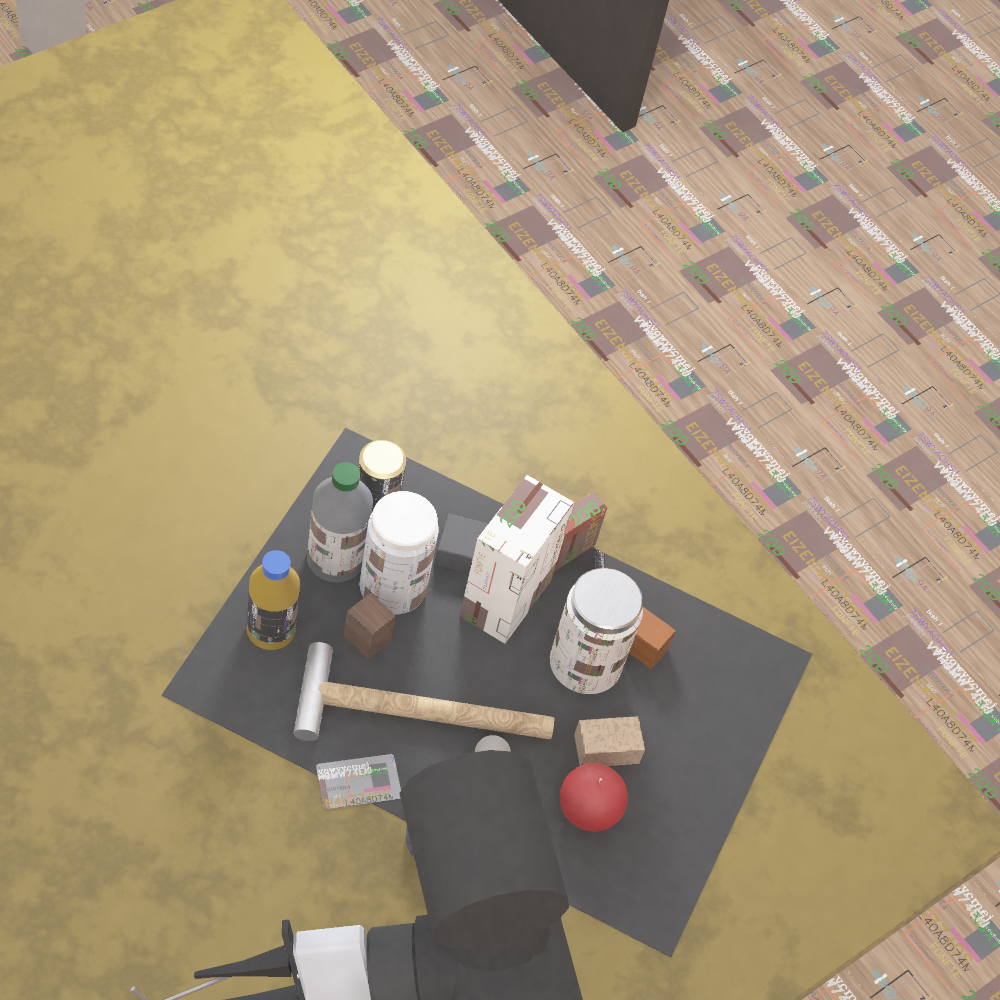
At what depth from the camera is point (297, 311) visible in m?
2.553

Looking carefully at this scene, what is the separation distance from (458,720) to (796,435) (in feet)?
4.619

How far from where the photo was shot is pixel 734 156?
383.7cm

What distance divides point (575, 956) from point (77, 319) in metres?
0.993

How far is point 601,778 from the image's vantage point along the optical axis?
2.158m

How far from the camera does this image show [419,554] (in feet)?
7.292

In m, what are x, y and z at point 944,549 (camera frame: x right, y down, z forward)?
(0.741, 0.083, 3.394)

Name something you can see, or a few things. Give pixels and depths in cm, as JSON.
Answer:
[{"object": "hammer", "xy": [399, 704], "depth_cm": 223.6}, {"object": "card", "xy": [358, 781], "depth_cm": 220.3}]

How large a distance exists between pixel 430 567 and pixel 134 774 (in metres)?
0.396

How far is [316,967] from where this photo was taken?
5.497ft

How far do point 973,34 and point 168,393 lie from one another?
2295mm

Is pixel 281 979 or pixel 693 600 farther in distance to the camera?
pixel 693 600

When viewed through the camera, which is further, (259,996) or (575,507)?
(575,507)

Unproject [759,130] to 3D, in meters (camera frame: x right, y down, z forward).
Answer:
(0.495, -0.705, 3.884)

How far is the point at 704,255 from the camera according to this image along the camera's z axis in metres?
3.688

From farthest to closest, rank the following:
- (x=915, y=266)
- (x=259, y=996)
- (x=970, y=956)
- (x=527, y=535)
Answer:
(x=915, y=266) > (x=970, y=956) > (x=527, y=535) > (x=259, y=996)

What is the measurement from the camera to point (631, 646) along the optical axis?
232.6 centimetres

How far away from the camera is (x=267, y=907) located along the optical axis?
2112 mm
